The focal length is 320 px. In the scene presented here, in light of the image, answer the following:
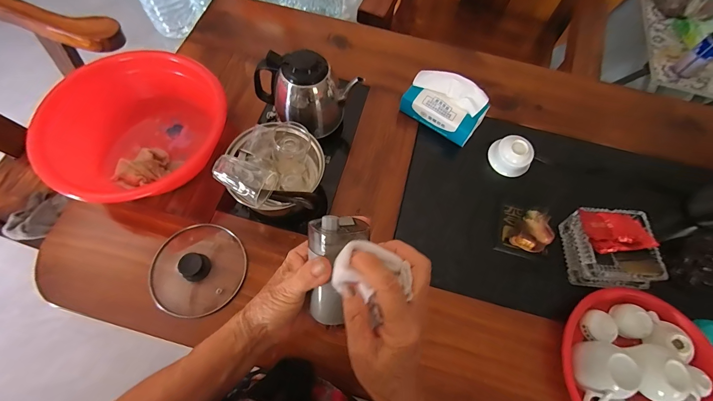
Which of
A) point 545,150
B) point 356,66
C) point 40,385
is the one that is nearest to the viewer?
point 545,150

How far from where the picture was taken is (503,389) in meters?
0.495

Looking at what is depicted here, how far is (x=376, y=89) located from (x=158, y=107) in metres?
0.462

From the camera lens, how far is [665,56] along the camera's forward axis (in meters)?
1.065

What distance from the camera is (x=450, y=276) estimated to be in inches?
22.43

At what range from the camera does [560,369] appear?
1.602 ft

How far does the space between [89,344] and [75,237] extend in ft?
2.897

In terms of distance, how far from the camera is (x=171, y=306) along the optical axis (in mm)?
576

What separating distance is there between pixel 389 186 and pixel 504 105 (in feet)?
1.098

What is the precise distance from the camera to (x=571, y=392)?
0.472 meters

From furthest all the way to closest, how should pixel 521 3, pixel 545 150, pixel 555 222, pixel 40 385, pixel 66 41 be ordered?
pixel 521 3 > pixel 40 385 > pixel 66 41 > pixel 545 150 > pixel 555 222

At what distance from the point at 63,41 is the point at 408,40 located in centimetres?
92.4

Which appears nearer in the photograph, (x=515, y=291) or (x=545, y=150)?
(x=515, y=291)

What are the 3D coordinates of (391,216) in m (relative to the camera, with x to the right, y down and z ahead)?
(0.065, 0.029, 0.594)

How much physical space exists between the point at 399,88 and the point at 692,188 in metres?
0.621

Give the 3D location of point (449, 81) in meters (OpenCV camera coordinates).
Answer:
(0.183, -0.232, 0.633)

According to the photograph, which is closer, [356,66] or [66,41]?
[356,66]

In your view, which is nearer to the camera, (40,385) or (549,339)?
(549,339)

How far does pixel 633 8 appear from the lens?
4.491 feet

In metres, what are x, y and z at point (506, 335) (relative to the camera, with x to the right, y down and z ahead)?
(0.238, 0.214, 0.512)

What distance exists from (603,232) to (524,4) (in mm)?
1293

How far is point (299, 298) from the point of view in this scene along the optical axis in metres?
0.285

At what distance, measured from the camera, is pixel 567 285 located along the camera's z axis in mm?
553
